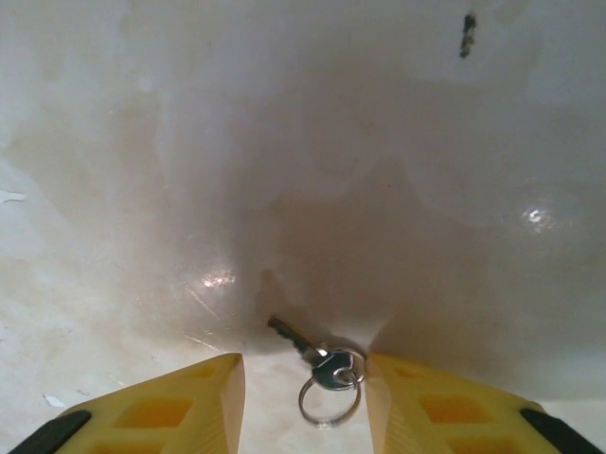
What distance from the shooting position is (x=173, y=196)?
0.271 ft

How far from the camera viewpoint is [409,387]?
2.84 inches

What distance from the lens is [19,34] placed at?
0.07 metres

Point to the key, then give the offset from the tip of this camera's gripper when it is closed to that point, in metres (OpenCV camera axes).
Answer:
[313,351], offset (0.002, -0.005, -0.001)

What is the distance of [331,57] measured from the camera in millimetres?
64

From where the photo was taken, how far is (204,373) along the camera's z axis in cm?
8.0

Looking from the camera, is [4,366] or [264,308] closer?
[264,308]

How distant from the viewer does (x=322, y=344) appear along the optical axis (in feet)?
0.30

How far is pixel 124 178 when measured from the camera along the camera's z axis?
0.08 m

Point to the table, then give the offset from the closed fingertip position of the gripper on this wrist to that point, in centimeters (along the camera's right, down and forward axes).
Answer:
[285, 141], offset (-0.4, -5.3, -2.1)

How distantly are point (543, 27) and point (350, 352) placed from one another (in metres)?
0.07

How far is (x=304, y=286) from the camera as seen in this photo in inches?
3.37

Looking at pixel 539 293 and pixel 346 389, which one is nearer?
pixel 539 293

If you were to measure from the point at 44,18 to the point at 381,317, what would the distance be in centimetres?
9.2

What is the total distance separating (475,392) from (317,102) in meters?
0.06

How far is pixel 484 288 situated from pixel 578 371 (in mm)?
29

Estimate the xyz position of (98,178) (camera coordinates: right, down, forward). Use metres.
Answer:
(-0.047, -0.012, 0.085)

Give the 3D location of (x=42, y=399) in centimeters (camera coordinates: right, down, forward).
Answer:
(-9.3, 6.0, 13.1)

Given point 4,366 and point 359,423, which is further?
point 4,366
